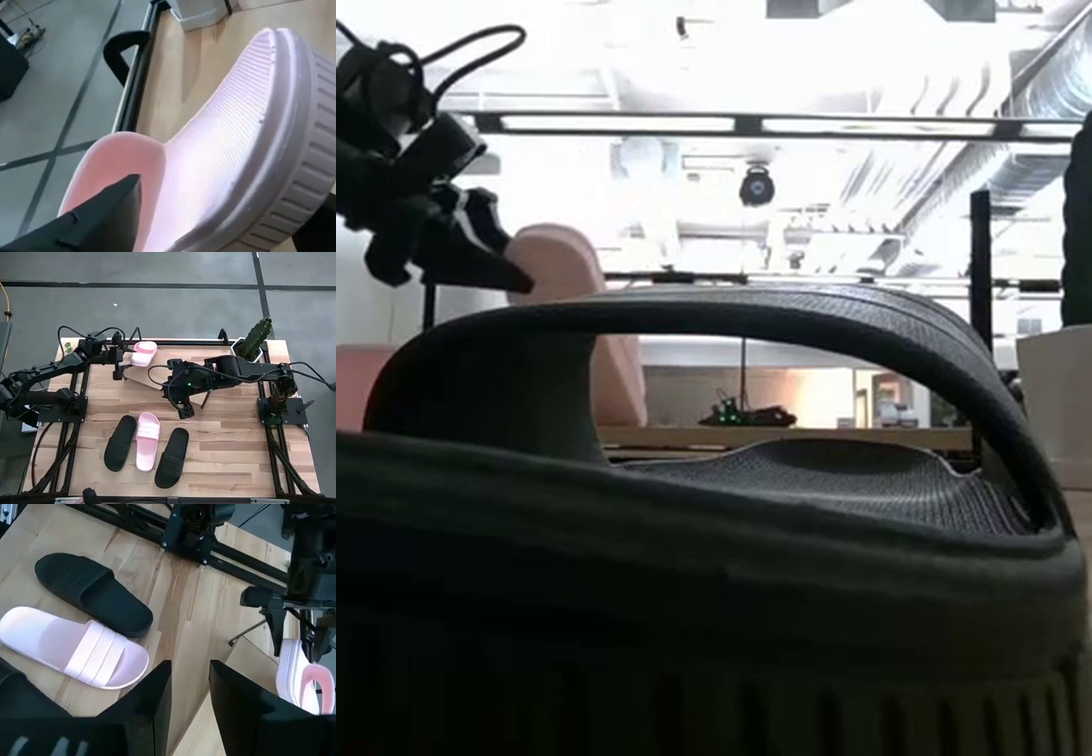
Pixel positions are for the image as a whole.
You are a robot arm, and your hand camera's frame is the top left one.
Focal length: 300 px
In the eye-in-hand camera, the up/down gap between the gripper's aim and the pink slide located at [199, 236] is 0.4 cm down.
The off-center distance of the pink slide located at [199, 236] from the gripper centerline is 0.8 cm left.
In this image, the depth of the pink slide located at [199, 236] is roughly 9.0 cm.
